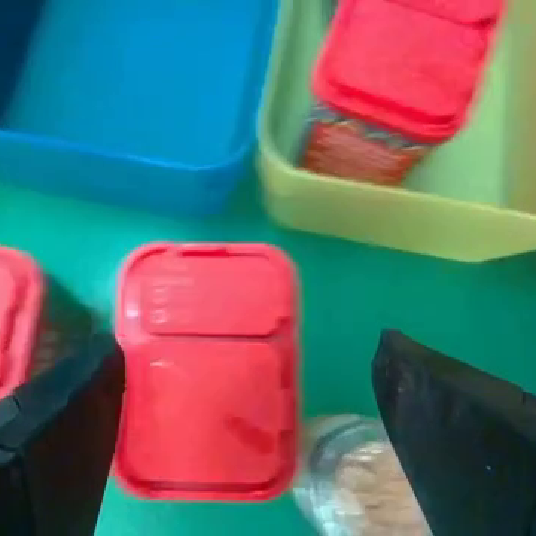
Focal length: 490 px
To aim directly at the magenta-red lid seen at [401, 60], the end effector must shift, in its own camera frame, up.
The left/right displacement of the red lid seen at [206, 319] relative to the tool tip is 0.9 centimeters to the left.
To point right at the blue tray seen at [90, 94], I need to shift 6.6 centimeters to the left and 5.7 centimeters up.
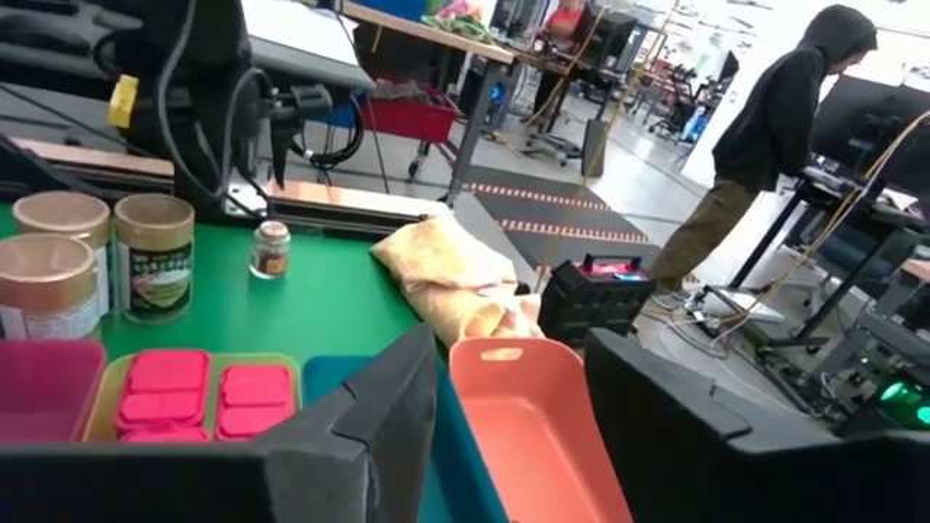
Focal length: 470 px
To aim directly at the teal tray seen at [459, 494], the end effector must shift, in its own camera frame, down.
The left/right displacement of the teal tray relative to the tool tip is 1.9 centimeters to the left.
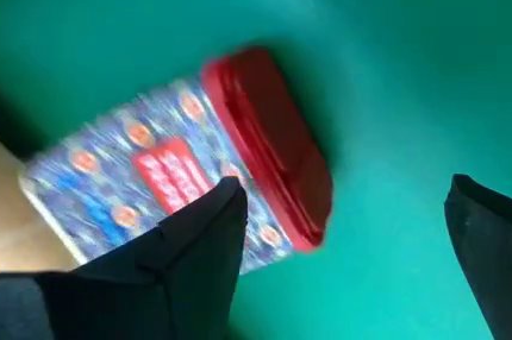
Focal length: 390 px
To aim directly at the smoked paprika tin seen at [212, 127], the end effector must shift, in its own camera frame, up.
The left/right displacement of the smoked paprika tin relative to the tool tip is 3.9 centimeters to the left.
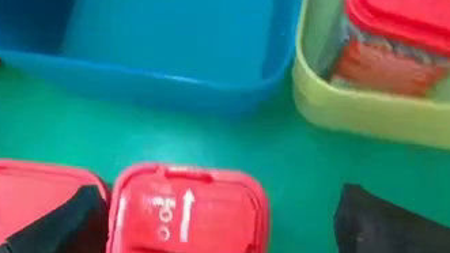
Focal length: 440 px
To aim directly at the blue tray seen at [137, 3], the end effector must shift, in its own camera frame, up.
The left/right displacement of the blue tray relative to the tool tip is 3.4 centimeters to the left.
